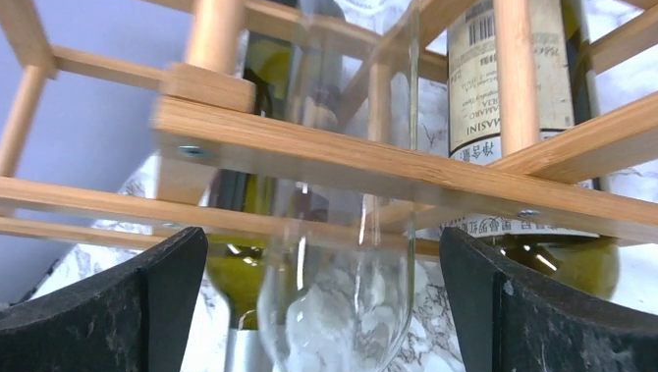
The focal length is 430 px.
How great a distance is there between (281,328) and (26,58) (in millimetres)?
252

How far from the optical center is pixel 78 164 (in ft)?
1.479

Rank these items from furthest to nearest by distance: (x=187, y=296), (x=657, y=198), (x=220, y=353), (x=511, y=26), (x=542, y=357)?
(x=220, y=353) → (x=657, y=198) → (x=511, y=26) → (x=187, y=296) → (x=542, y=357)

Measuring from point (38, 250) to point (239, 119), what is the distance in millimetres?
497

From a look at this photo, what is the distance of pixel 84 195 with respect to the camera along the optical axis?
18.2 centimetres

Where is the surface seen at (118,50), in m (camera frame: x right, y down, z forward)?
(-0.202, -0.130, 0.409)

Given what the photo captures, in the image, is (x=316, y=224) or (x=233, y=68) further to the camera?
(x=316, y=224)

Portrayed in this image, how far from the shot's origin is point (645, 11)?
0.693 feet

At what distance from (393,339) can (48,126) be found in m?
0.398

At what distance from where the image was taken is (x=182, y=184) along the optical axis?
164mm

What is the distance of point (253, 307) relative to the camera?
24.2 centimetres

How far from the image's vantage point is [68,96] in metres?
0.404

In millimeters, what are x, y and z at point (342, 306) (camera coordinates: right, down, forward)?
(5, 45, 161)

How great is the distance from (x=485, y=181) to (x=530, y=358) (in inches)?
2.12

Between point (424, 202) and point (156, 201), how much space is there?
121mm

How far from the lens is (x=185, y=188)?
16.9 cm

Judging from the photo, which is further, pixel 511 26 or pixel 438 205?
pixel 511 26

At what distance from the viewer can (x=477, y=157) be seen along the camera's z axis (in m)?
0.198

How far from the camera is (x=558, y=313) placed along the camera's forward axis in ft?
0.238

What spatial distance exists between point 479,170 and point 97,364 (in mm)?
104

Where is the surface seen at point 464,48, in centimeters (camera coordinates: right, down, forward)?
(6.9, -7.1, 21.6)

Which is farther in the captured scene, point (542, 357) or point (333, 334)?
point (333, 334)

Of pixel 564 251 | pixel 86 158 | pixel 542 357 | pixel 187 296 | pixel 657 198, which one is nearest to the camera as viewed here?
pixel 542 357
